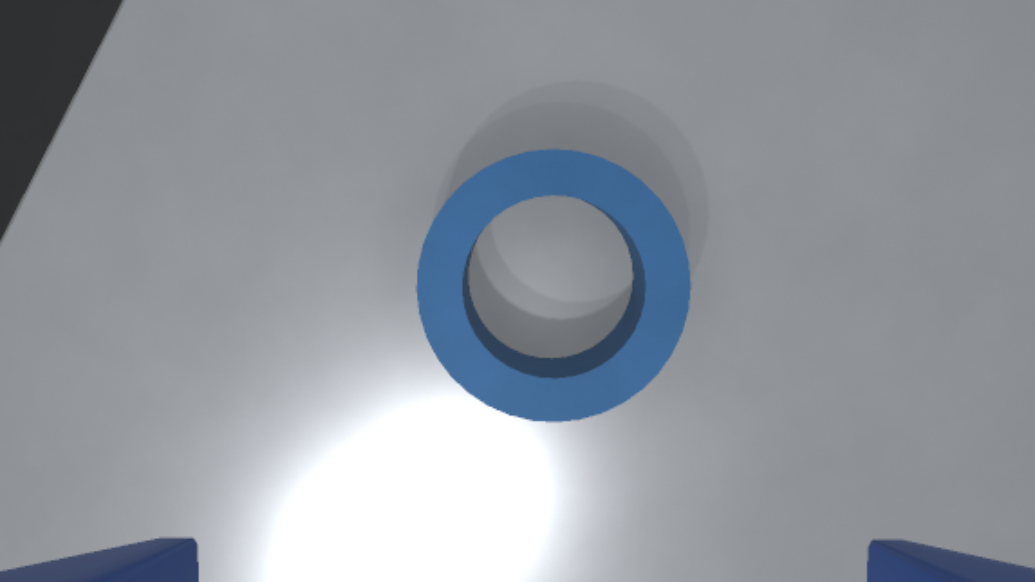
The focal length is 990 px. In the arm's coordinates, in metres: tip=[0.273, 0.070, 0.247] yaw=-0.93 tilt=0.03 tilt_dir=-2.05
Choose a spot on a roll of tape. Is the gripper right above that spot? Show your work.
Roll of tape: pixel (591, 367)
Spot straight below the gripper: (526, 305)
Error right in the image: about 0.027 m
Error up in the image: about -0.022 m
Image right, in the arm's axes = (cos(yaw), sin(yaw)) = (cos(-0.93), sin(-0.93)) = (0.598, -0.802)
Image up, in the arm's axes = (-sin(yaw), cos(yaw)) = (0.802, 0.598)
Move = error right * image right + error up * image up = 0.027 * (0.598, -0.802) + (-0.022) * (0.802, 0.598) = (-0.001, -0.035) m
Goal = tip + move = (0.273, 0.070) + (-0.001, -0.035) = (0.272, 0.035) m
Distance to move = sqrt((-0.001)^2 + (-0.035)^2) = 0.035 m
Lined up (within 0.02 m)? 0.035 >= 0.02, so no
